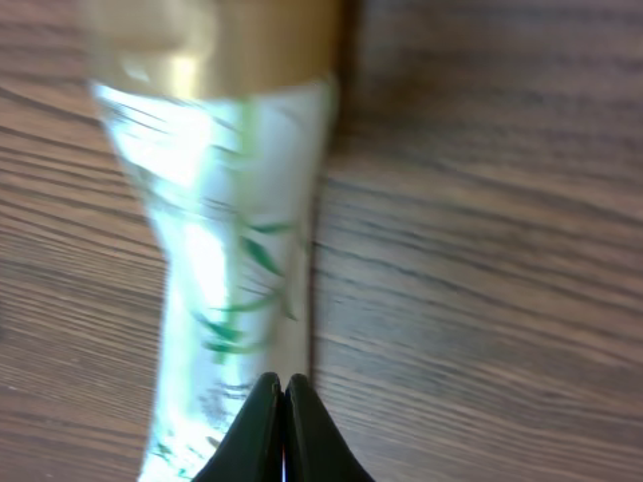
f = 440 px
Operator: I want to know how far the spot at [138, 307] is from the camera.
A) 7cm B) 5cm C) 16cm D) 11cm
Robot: C)
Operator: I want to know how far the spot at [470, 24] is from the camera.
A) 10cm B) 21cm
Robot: A)
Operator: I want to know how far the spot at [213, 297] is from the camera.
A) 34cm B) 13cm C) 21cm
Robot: B)
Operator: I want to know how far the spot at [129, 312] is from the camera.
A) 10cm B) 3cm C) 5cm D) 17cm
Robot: D)
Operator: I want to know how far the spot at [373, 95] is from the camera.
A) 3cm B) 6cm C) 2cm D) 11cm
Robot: D)
